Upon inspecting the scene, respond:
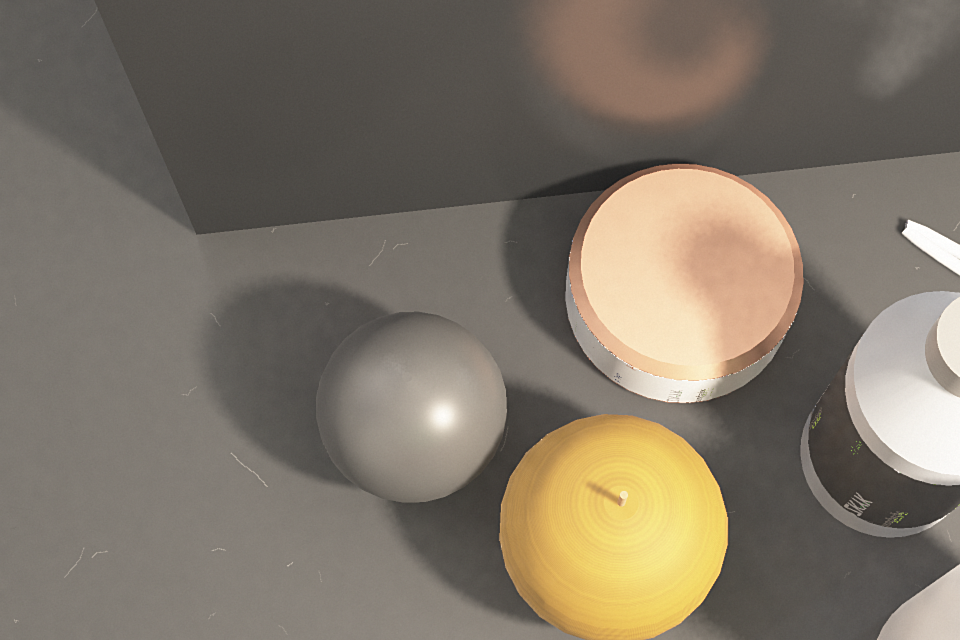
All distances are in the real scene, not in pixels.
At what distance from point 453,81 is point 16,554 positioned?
232 mm

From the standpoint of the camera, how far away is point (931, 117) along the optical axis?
1.895ft

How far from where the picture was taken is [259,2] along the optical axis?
45.3 centimetres

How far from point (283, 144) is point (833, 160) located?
0.218 metres

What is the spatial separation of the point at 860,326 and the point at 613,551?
0.522 ft

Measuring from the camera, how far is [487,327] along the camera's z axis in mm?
584

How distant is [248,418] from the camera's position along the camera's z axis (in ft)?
1.876

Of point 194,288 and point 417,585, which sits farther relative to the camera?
point 194,288

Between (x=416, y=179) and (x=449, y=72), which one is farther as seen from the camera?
(x=416, y=179)

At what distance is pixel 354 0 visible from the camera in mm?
457

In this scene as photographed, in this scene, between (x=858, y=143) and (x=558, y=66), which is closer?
(x=558, y=66)

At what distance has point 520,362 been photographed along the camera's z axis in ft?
1.900

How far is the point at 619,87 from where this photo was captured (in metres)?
0.527

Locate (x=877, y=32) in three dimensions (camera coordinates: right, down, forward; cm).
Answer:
(13.2, -9.6, 51.3)

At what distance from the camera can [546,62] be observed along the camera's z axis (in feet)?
1.658

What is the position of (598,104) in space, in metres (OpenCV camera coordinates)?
(0.041, -0.075, 0.537)

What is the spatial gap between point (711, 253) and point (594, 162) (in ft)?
0.192

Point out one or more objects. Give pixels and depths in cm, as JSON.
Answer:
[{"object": "can", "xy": [682, 282], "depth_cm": 55.3}]
